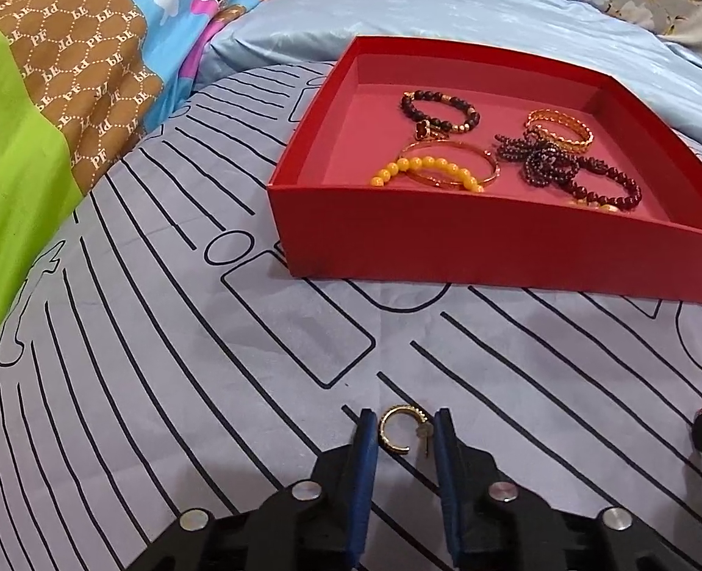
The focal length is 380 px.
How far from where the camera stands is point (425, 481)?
110mm

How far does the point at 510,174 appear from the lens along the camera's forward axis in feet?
0.689

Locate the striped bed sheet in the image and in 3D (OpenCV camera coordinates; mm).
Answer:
[161, 365], at (-82, 31, 143)

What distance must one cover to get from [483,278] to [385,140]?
131 mm

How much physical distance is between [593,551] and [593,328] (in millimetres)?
113

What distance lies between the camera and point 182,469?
0.116 m

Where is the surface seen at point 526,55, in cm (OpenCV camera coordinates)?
(14.3, -20.8, 25.9)

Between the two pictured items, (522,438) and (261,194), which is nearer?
(522,438)

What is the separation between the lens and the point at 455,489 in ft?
0.245

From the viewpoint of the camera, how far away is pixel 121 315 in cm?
16.1

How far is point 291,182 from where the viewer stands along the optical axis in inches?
5.91

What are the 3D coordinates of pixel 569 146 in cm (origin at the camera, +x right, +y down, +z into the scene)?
(15.6, -10.7, 22.8)

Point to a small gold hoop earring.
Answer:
[402, 436]

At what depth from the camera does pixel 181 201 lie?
0.213m

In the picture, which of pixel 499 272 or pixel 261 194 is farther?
pixel 261 194

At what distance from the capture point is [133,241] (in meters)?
0.194

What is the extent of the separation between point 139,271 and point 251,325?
0.080 m

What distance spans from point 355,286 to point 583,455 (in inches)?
4.54

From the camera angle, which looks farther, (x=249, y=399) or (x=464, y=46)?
(x=464, y=46)
